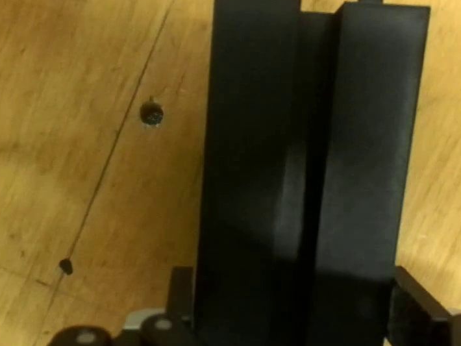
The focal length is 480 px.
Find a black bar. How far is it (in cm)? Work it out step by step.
Location: (381, 40)
Endpoints: (323, 195), (402, 202)
Apparent span = √((402 - 323)² + (202 - 195)²) = 79 px
True span ≈ 2.5 cm
Distance from the camera = focal length · true span / apparent span = 480 · 2.5 / 79 = 15.2 cm
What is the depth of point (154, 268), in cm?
19.2
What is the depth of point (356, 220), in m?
0.153
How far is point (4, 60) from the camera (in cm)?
18.7
